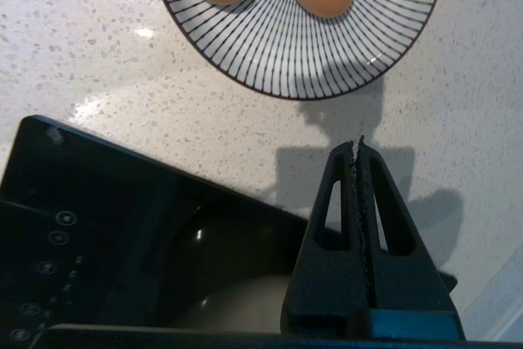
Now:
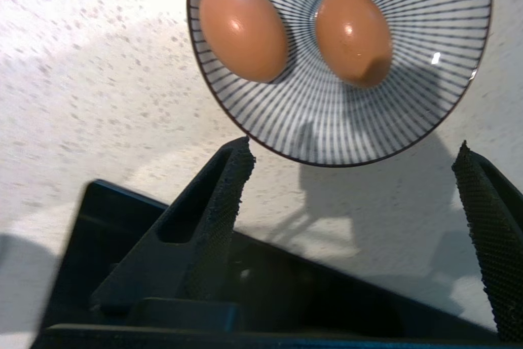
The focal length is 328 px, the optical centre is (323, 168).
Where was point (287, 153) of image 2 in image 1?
[250, 85]
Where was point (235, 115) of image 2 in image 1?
[195, 43]
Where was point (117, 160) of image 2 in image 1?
[60, 93]
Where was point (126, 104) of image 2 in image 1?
[68, 28]
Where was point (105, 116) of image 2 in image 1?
[43, 41]
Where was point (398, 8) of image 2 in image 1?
out of view
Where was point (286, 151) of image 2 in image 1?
[249, 83]
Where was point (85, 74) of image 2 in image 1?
out of view
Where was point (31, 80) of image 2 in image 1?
out of view
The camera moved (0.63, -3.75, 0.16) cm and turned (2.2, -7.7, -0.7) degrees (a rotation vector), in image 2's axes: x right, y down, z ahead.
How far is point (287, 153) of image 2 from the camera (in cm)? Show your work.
In image 1: (250, 85)
Lens distortion: small
Without the rotation = (250, 85) rotated by (-2.2, 7.7, 0.7) degrees = (297, 99)
Shift in y = 99 − 153 = -54 px
Pixels from centre = 99 − 168 = -69 px
Depth = (focal length × move down − pixels from centre × move ahead) / shift = (328 × (-3.75) − (-69) × 0.16) / (-54) = (-1230 − (-11.04)) / (-54) = -1218.96 / (-54) = 22.6 cm
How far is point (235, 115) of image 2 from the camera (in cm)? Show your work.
In image 1: (195, 43)
Lens distortion: small
Without the rotation = (195, 43) rotated by (-2.2, 7.7, 0.7) degrees = (246, 61)
Shift in y = 61 − 115 = -54 px
Pixels from centre = 61 − 168 = -107 px
Depth = (focal length × move down − pixels from centre × move ahead) / shift = (328 × (-3.75) − (-107) × 0.16) / (-54) = (-1230 − (-17.12)) / (-54) = -1212.88 / (-54) = 22.5 cm
